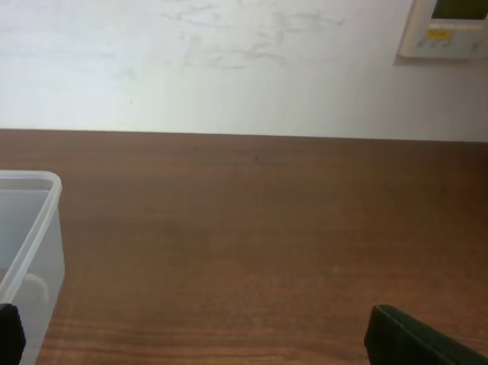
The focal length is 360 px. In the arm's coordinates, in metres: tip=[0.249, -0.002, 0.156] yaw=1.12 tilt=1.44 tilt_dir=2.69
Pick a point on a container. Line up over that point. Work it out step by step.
Container: at (51, 191)
Going straight down, the gripper lands: below the picture
Gap right in the picture ≈ -0.106 m
Gap up in the picture ≈ 0.168 m
Picture right, in the arm's axes = (cos(yaw), sin(yaw)) = (cos(1.12), sin(1.12)) = (0.436, 0.900)
Picture up, in the arm's axes = (-sin(yaw), cos(yaw)) = (-0.900, 0.436)
Move = gap right × picture right + gap up × picture up = -0.106 × (0.436, 0.900) + 0.168 × (-0.900, 0.436) = (-0.197, -0.022) m
Target = tip + move = (0.249, -0.002) + (-0.197, -0.022) = (0.052, -0.024) m
Length of the move = √((-0.197)² + (-0.022)²) = 0.198 m
Already lined up (within 0.02 m)? 0.198 ≥ 0.02, so no
